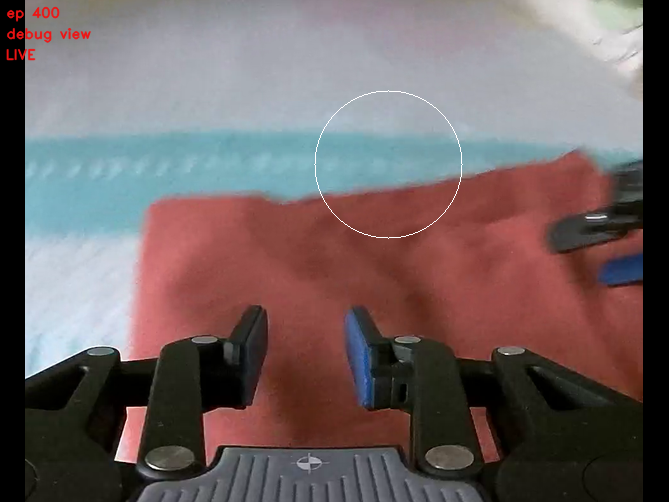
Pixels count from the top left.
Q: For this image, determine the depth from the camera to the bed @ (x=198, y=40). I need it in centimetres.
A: About 48.6 centimetres.
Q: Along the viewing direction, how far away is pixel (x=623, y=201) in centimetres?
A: About 17.7 centimetres.
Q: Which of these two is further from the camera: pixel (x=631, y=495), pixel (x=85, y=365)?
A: Pixel (x=85, y=365).
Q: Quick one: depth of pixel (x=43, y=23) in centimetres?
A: About 48.9 centimetres.
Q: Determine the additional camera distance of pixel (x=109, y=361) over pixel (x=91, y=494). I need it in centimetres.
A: About 3.8 centimetres.
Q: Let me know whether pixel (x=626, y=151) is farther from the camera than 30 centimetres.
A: Yes.
